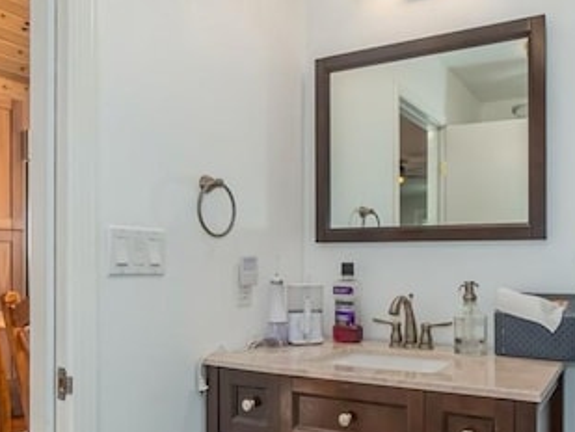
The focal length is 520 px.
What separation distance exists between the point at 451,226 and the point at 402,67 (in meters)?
0.58

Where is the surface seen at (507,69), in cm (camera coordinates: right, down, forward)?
(69, -46, 156)

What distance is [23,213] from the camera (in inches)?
171

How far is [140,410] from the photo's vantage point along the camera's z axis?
134 centimetres

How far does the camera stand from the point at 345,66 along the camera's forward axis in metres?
1.90

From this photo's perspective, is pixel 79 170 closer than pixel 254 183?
Yes

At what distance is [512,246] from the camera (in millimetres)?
1492

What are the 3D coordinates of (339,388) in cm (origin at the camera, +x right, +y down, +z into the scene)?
(13, 42, 123)

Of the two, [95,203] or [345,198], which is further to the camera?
[345,198]

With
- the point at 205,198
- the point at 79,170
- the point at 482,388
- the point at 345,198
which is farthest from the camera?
the point at 345,198

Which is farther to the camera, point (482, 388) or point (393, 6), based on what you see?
point (393, 6)

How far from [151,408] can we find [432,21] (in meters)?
1.45

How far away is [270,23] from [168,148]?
0.67m

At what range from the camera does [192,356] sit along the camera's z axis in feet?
4.88

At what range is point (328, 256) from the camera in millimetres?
1898

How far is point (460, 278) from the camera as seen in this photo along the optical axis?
1586 mm

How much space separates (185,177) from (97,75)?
32cm

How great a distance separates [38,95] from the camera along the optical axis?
132 cm

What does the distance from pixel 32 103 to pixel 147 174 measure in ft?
0.90

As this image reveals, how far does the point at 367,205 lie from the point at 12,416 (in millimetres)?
1535

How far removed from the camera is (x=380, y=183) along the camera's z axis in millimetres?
1808

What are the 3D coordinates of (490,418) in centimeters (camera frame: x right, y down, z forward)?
(43, 43, 102)

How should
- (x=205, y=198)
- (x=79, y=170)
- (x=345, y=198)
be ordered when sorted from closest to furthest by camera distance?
(x=79, y=170), (x=205, y=198), (x=345, y=198)
